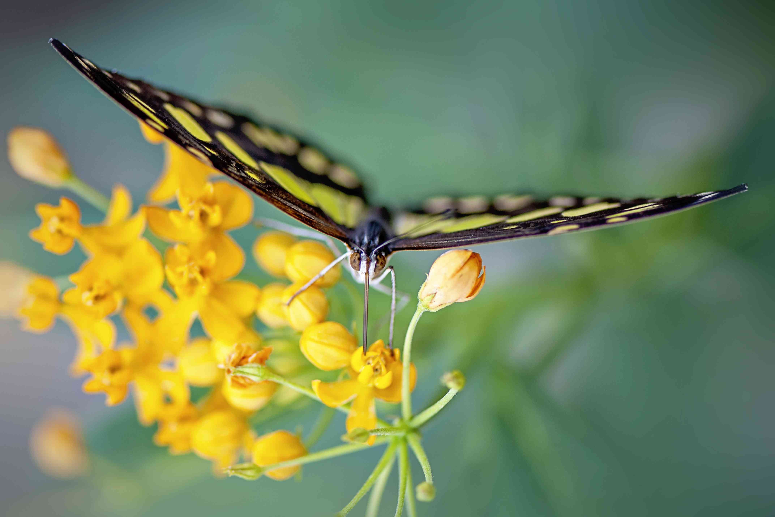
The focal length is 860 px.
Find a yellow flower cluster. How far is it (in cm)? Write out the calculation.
Position in the image: (221, 314)
Edge pixels: (31, 236), (430, 415)
Size in pixels = sqrt((430 - 31)^2 + (415 - 236)^2) = 437 px
Physical size: about 5.2 cm
Depth = focal length * physical size / size in pixels = 860 * 5.2 / 437 = 10.2 cm
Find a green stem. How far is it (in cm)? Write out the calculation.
Position in the image: (281, 380)
Edge pixels: (236, 367), (387, 423)
Size in pixels = sqrt((387 - 236)^2 + (423 - 367)^2) = 161 px
Physical size: about 1.7 cm
Depth = focal length * physical size / size in pixels = 860 * 1.7 / 161 = 9.1 cm
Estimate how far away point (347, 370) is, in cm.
9.4
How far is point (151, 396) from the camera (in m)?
0.103
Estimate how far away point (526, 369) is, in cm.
11.2
